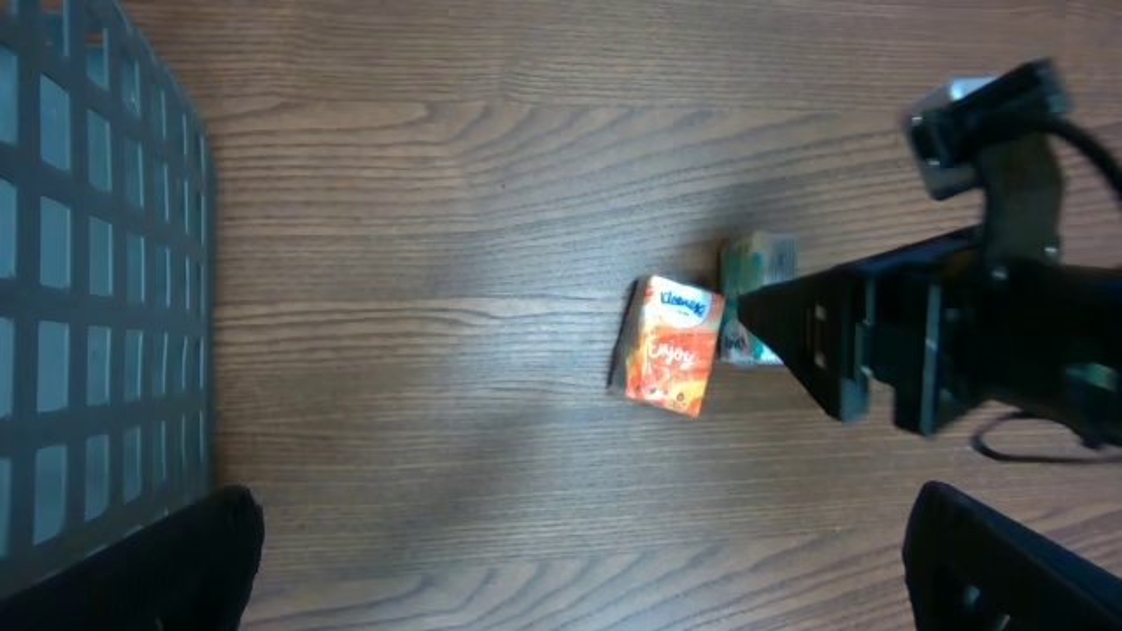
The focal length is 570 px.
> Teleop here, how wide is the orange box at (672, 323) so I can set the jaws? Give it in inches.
2.2
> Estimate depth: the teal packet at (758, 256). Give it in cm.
32.3
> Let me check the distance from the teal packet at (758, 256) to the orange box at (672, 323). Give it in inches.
2.4
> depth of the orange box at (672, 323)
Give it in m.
0.336
